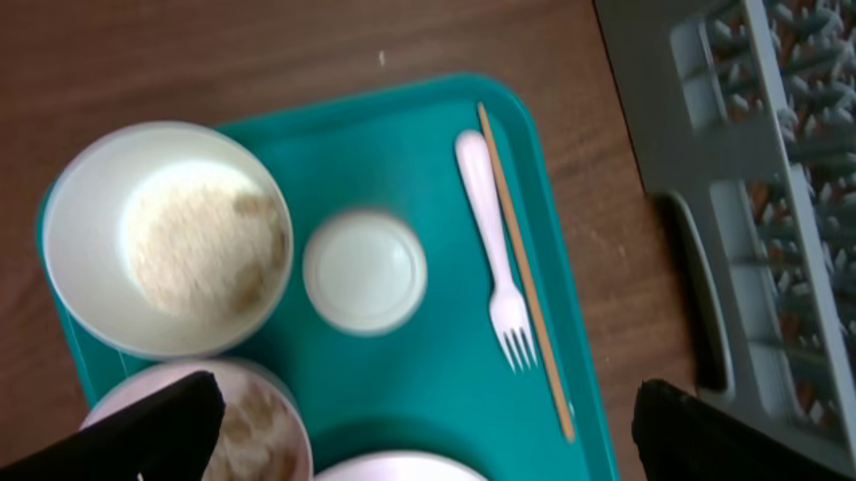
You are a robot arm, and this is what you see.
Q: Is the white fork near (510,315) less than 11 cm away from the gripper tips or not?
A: nope
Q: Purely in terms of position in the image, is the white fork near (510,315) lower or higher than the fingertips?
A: higher
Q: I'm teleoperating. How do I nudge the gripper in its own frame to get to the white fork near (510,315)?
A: right 5.5 cm, down 10.3 cm, forward 17.3 cm
